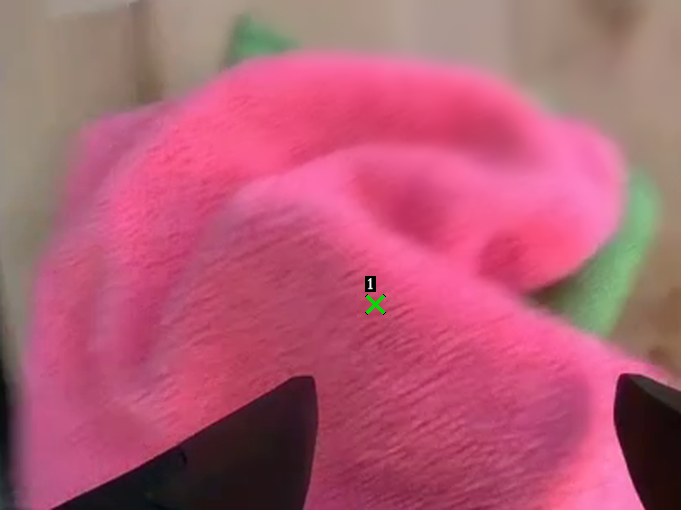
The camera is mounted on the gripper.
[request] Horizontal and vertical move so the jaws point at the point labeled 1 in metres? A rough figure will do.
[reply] Left by 0.02 m, up by 0.01 m.
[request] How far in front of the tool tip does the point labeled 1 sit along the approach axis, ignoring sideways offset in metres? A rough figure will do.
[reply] 0.02 m.
